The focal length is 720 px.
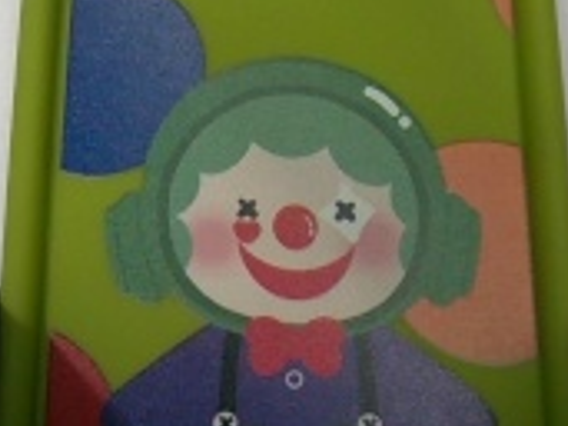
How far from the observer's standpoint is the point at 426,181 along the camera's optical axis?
0.311 feet

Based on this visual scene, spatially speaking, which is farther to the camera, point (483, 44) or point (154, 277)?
point (483, 44)

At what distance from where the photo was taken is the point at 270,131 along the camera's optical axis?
8.8 centimetres

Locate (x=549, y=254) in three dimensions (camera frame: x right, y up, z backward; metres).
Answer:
(0.031, -0.005, -0.088)

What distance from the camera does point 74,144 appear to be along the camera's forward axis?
8.6 cm

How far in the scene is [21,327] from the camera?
3.09 inches

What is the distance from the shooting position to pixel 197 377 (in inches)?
3.11

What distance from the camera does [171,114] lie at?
0.288ft

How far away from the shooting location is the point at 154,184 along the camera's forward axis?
8.5cm

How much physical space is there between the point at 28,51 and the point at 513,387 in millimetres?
69

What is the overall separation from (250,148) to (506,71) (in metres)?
0.04

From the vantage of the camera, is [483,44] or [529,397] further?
[483,44]

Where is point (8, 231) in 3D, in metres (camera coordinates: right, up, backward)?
(-0.032, -0.002, -0.082)

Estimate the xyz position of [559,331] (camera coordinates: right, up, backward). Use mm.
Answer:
(30, -13, -83)

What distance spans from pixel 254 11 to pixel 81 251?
3.9 cm

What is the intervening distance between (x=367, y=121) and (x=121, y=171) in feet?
0.10

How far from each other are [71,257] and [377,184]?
0.121 feet

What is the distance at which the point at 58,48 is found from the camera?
8.9 centimetres

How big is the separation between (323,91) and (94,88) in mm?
28

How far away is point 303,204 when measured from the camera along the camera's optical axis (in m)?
0.09
